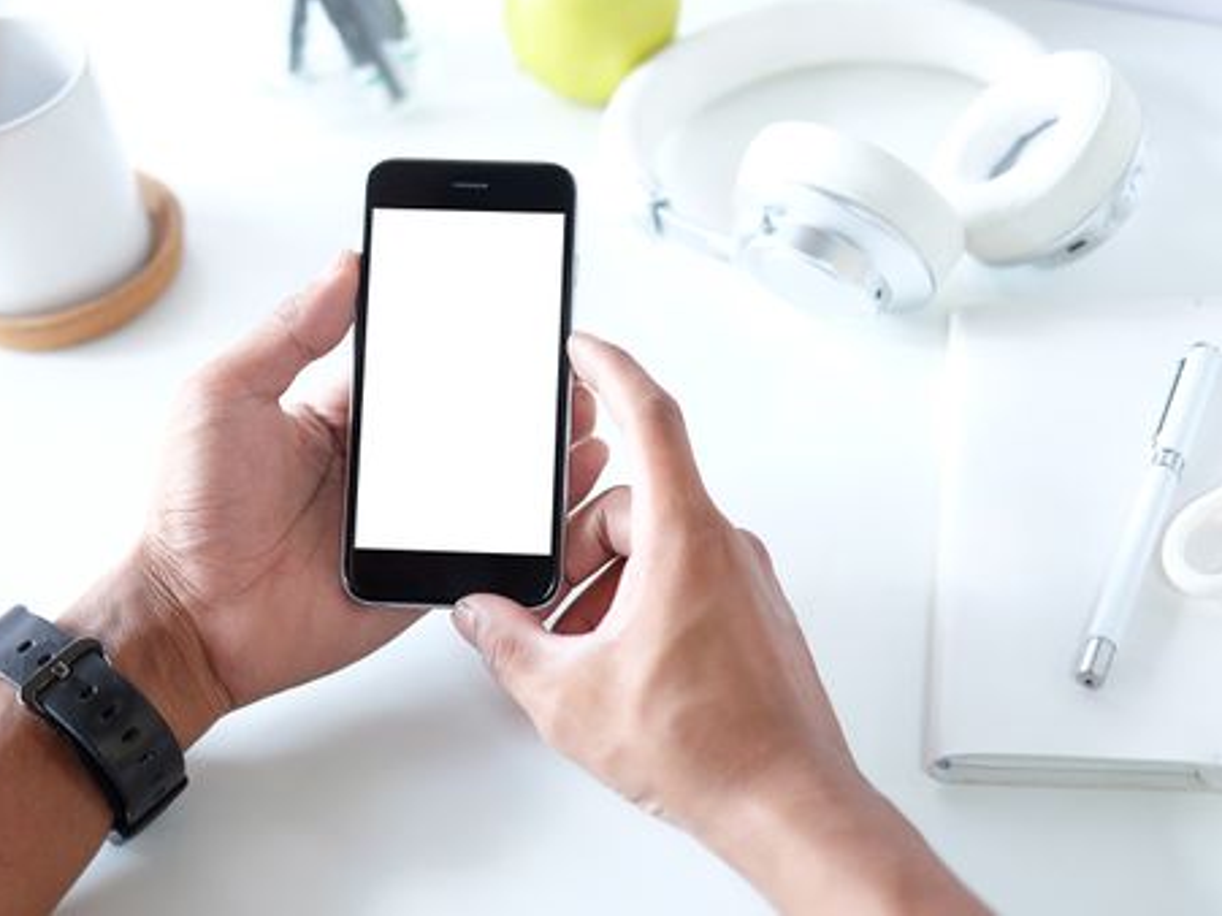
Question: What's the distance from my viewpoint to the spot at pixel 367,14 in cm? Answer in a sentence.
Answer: The spot at pixel 367,14 sits 102.9 cm from the camera.

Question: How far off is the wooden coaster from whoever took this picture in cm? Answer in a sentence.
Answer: The estimated depth of the wooden coaster from the camera is 98.8 cm.

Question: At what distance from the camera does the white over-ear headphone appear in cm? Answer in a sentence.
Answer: In this image, the depth of the white over-ear headphone is roughly 90.1 cm.

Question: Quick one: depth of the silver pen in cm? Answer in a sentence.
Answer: Relative to the camera, the silver pen sits at a depth of 87.1 cm.

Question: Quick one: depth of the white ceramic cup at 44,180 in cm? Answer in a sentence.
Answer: The white ceramic cup at 44,180 appears at a camera distance of 95.2 cm.

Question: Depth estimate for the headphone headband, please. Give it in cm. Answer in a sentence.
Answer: The headphone headband sits 102.4 cm from the camera.

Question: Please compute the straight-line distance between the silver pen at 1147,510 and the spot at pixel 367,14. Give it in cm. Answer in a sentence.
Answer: Between the silver pen at 1147,510 and the spot at pixel 367,14, the distance is 34.7 cm.

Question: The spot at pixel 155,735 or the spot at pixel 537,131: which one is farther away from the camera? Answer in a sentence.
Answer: Between the spot at pixel 537,131 and the spot at pixel 155,735, the one that lies farther from the camera is the spot at pixel 537,131.

